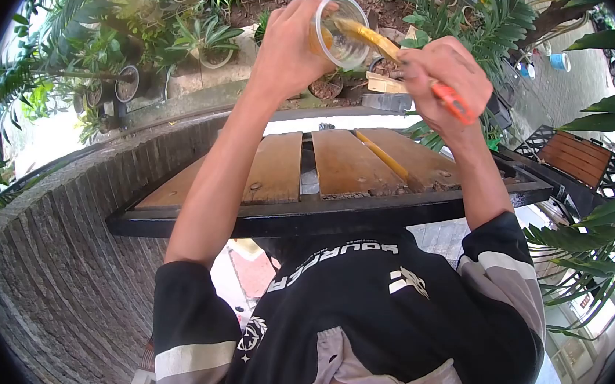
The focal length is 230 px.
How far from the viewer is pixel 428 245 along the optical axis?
5.306ft

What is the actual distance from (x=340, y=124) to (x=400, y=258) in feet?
2.608

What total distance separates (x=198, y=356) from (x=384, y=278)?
208 millimetres

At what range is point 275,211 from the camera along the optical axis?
11.67 inches

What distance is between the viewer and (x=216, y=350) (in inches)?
6.93

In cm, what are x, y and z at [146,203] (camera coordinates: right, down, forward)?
(-29.6, 2.1, 33.6)

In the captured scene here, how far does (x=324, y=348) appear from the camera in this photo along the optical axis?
16.5cm

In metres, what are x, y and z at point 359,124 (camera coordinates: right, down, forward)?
(0.221, -0.291, 0.918)

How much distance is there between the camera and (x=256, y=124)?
0.217 m

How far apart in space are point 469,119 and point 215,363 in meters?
0.311

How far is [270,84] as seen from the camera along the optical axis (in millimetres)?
202

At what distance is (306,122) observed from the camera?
3.148ft

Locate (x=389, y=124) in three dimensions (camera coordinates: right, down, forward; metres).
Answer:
(0.342, -0.283, 0.876)

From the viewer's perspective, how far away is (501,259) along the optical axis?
18.1 cm

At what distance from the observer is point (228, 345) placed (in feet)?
0.622
